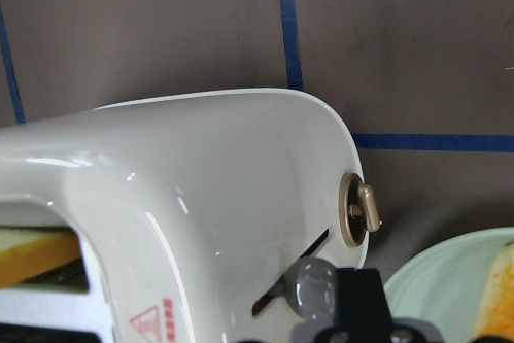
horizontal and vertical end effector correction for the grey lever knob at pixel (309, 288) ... 1.6cm to the left, 0.1cm up
